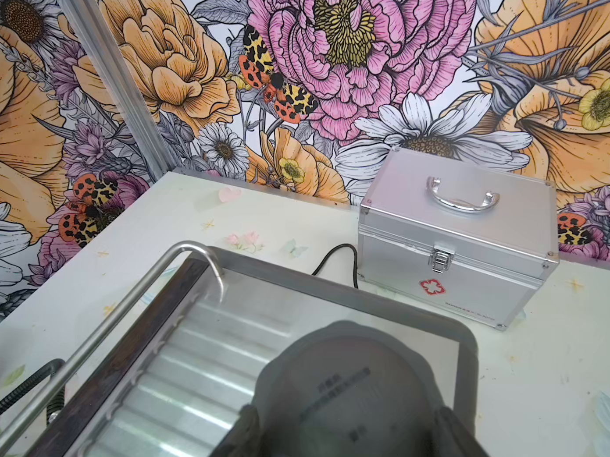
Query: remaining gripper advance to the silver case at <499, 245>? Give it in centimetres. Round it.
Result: approx. 28 centimetres
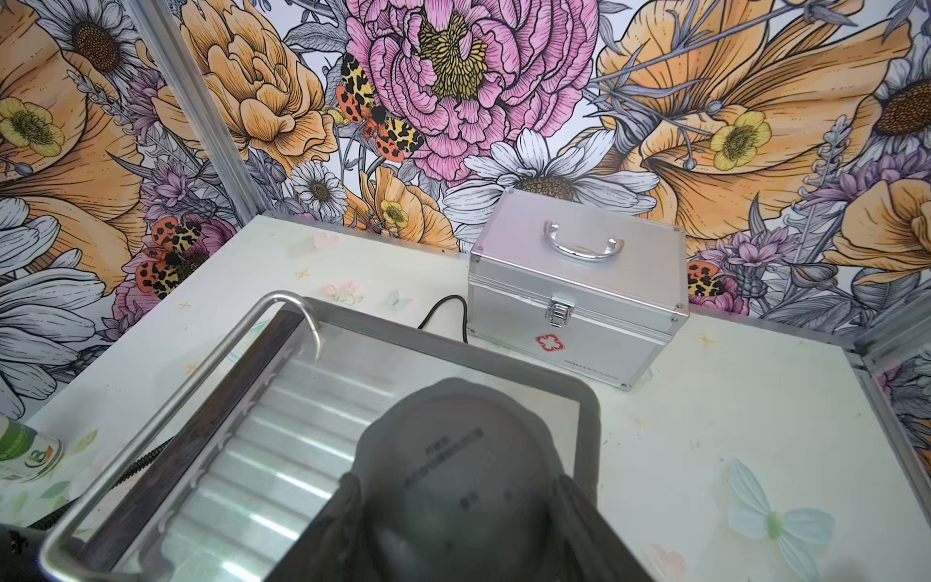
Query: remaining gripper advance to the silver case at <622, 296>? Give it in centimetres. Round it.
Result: approx. 28 centimetres
